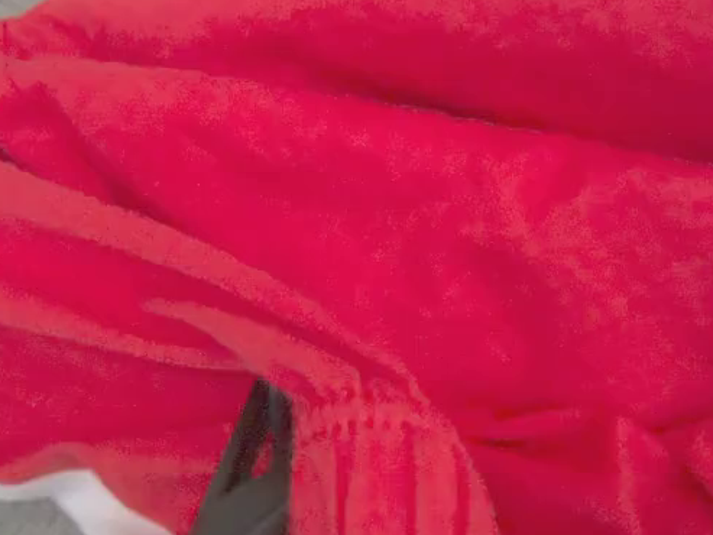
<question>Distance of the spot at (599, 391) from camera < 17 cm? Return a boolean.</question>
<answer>True</answer>
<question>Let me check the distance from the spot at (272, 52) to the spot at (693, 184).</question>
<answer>Estimated: 8.4 cm.</answer>
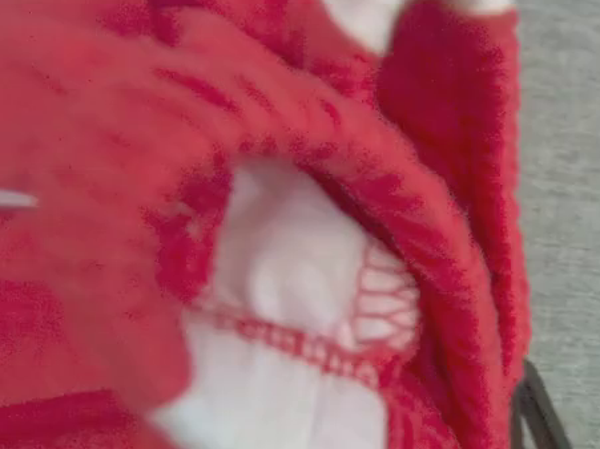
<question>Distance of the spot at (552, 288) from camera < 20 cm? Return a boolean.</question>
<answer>True</answer>
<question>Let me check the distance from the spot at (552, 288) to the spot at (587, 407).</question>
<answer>Estimated: 2.3 cm.</answer>
